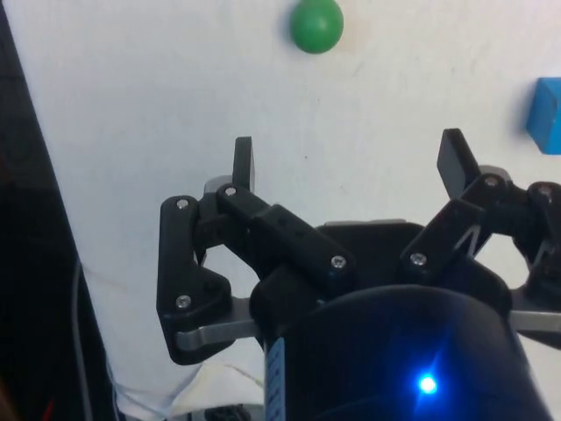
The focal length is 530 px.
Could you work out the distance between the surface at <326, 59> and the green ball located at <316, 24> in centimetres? around 6.0cm
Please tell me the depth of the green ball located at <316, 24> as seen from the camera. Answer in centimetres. around 41.2cm
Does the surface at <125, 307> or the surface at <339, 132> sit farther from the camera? the surface at <125, 307>
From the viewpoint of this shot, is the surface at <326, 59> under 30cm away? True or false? false
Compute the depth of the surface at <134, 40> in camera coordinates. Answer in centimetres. around 46.7cm
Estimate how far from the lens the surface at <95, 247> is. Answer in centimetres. around 62.3cm
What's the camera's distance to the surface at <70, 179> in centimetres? around 56.3cm
